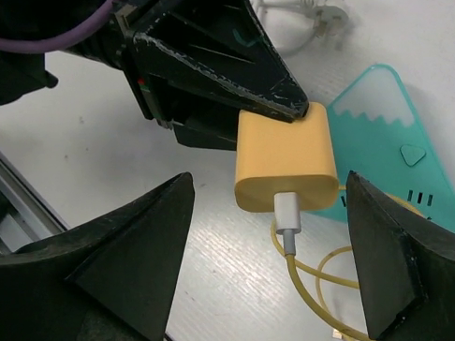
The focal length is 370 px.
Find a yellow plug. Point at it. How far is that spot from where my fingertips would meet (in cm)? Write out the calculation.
Where the fingertips would meet: at (267, 183), depth ≈ 14.9 cm
Yellow plug: at (285, 157), depth ≈ 15.1 cm
Ahead = object depth - fingertip depth = 15.1 - 14.9 = 0.2 cm
Right of the fingertips ≈ 0.7 cm
Down from the fingertips ≈ -1.0 cm
Straight-line distance = √(ahead² + right² + down²) = √(0.2² + 0.7² + (-1.0)²) = 1.2 cm
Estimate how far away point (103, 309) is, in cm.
7.7
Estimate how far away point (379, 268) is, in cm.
9.7
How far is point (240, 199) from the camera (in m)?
0.153
